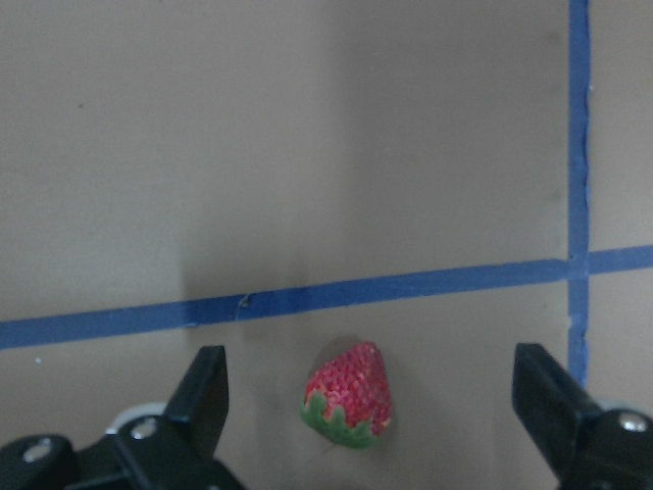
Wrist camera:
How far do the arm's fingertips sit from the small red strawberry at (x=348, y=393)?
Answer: The gap from the gripper tips to the small red strawberry at (x=348, y=393) is around 1.4 cm.
